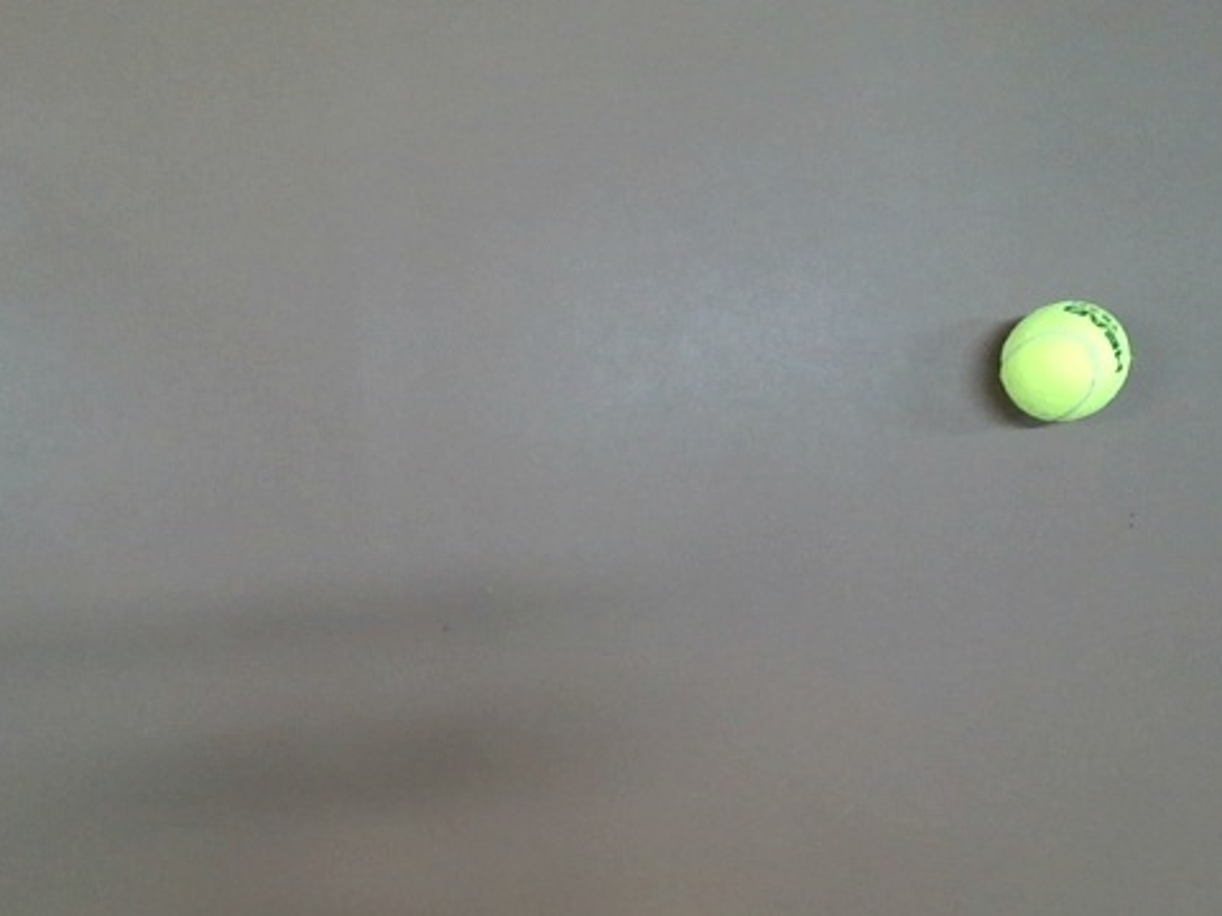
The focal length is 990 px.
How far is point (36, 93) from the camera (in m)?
0.58
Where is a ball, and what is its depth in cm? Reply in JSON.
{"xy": [1062, 363], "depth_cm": 53.5}
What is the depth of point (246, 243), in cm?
58.9
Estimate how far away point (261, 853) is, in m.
0.65
